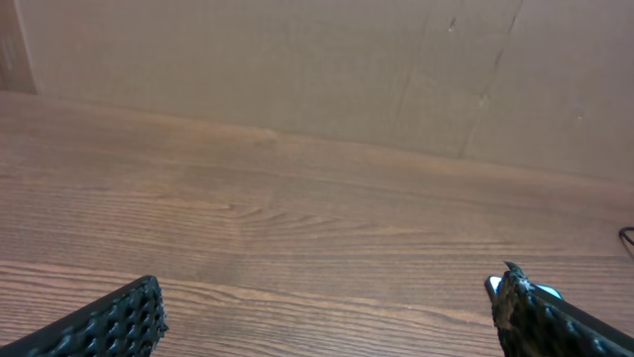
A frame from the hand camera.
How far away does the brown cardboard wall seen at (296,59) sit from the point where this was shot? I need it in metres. 0.554 metres.
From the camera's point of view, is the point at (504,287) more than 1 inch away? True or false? True.
